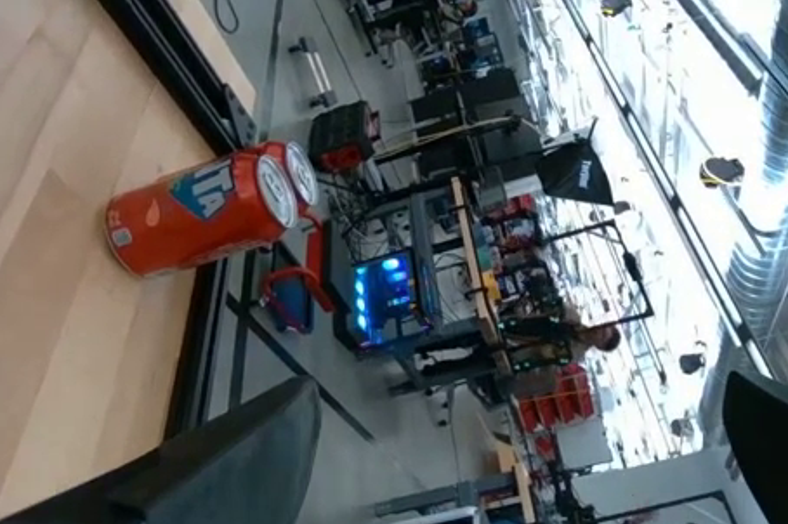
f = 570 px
How far does the hand have to reach forward to get level with the red can at column 216, row 210?
1: 60.2 centimeters
2: 125.2 centimeters
3: 28.9 centimeters
3: 28.9 centimeters
what sideways move puts the gripper in line with the red can at column 216, row 210?
1: 17.8 centimeters right
2: 17.8 centimeters left
2: 17.8 centimeters left
